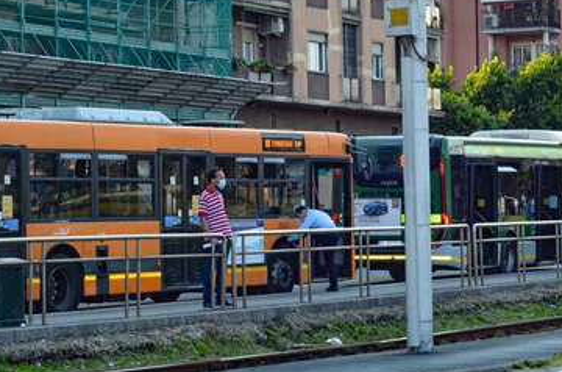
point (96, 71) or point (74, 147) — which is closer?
point (74, 147)

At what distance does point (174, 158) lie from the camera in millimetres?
27844

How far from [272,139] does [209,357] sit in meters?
10.8

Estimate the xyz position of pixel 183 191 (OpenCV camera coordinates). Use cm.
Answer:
(-161, 9, 2804)

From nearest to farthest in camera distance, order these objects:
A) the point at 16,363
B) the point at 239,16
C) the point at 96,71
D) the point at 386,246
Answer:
the point at 16,363, the point at 386,246, the point at 96,71, the point at 239,16

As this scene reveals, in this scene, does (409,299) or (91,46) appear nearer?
(409,299)

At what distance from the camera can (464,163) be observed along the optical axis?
35.6 metres

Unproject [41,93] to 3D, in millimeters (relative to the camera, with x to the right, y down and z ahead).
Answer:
(-5971, -2315, 42334)

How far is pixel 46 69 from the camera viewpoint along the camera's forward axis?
135 feet

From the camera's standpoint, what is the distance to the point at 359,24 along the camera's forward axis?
57.7 metres

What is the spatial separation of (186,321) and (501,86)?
188ft

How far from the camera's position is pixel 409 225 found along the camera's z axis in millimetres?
19594

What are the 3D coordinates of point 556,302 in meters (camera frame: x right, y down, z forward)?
(4.62, 1.95, 28.37)

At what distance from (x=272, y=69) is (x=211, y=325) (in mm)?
31653

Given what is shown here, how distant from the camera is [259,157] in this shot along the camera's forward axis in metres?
29.8

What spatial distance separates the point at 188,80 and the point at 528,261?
20.0 m

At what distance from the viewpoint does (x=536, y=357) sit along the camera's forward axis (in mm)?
19604

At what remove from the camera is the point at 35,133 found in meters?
25.3

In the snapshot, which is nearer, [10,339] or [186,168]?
[10,339]

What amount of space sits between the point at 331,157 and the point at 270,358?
12488 mm

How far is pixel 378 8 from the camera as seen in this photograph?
193ft

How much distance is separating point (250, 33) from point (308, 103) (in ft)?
9.54

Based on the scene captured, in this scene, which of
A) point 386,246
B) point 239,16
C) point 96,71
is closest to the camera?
point 386,246
